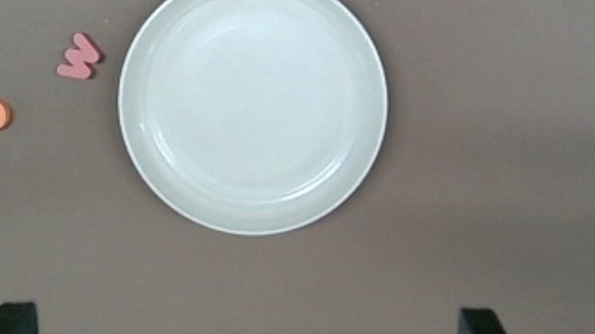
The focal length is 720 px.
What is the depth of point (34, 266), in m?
0.578
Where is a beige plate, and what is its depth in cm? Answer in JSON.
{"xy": [253, 100], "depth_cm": 54.7}
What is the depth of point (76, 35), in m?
0.551
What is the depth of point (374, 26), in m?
0.549
